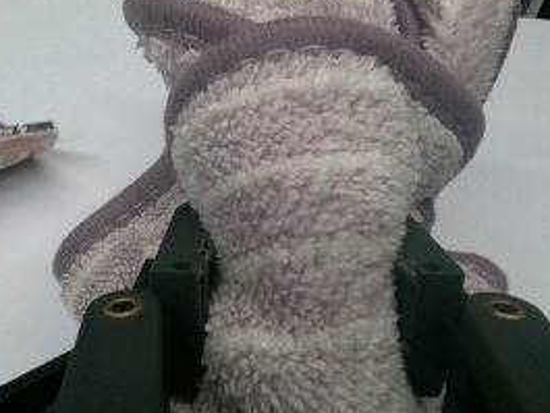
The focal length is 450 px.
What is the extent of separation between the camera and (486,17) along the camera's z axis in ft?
0.320

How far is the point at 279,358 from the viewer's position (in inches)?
2.84

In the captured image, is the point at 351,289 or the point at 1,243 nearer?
the point at 351,289

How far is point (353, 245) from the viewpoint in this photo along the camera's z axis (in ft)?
0.248

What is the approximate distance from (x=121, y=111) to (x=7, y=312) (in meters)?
0.129

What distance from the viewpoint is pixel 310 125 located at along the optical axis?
7.7 centimetres

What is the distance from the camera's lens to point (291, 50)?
79mm

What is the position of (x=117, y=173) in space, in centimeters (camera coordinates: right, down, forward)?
(-7.7, -1.6, 21.7)

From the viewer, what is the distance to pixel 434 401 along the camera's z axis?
7.9cm

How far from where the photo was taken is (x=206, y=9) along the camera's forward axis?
0.089 m

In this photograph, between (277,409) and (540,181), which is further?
(540,181)

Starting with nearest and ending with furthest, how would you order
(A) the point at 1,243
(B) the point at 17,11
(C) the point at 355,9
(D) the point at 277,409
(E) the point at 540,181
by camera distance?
(D) the point at 277,409 < (C) the point at 355,9 < (A) the point at 1,243 < (E) the point at 540,181 < (B) the point at 17,11

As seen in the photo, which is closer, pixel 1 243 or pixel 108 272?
pixel 108 272

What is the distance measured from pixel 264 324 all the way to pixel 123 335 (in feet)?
0.078

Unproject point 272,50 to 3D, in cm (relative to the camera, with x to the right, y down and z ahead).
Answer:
(0.0, -2.7, 7.9)

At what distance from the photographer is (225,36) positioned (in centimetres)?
8.8

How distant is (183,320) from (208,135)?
0.106 ft

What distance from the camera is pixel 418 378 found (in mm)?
77

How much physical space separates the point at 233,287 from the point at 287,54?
42mm

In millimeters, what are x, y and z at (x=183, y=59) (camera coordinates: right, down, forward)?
(-19, -31, 95)

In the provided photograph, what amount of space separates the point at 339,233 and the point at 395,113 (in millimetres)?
24

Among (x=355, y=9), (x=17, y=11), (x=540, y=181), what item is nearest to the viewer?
(x=355, y=9)
